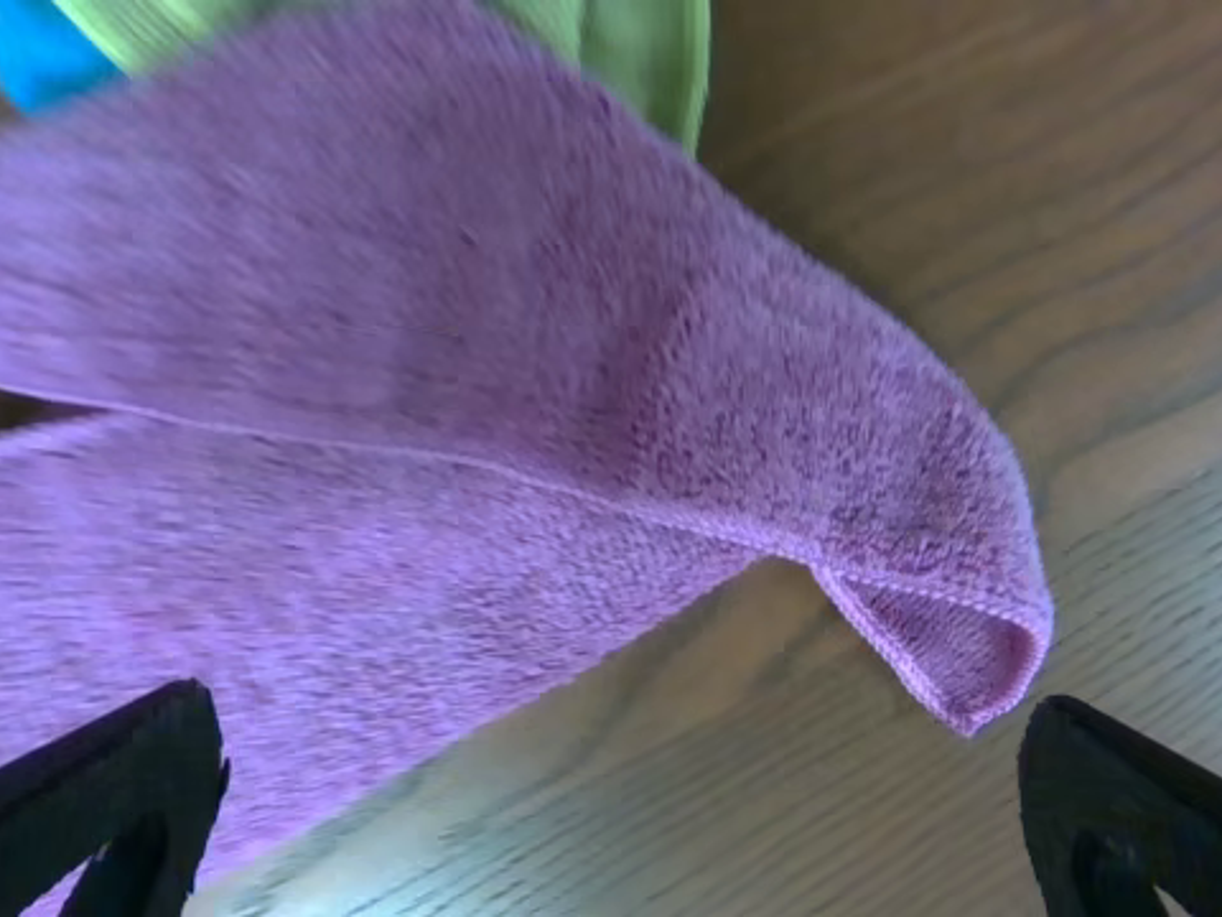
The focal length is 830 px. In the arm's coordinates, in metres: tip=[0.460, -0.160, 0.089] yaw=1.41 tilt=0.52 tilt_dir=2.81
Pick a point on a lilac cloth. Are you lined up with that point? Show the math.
Lilac cloth: pixel (487, 383)
Where the gripper would land: (577, 650)
Gap right in the image: about -0.019 m
Gap up in the image: about 0.053 m
Image right, in the arm's axes = (cos(yaw), sin(yaw)) = (cos(1.41), sin(1.41)) = (0.160, 0.987)
Image up, in the arm's axes = (-sin(yaw), cos(yaw)) = (-0.987, 0.160)
Move = gap right * image right + gap up * image up = -0.019 * (0.160, 0.987) + 0.053 * (-0.987, 0.160) = (-0.055, -0.010) m
Goal = tip + move = (0.460, -0.160) + (-0.055, -0.010) = (0.405, -0.170) m
Distance to move = sqrt((-0.055)^2 + (-0.010)^2) = 0.056 m
Lined up (within 0.02 m)? 0.056 >= 0.02, so no
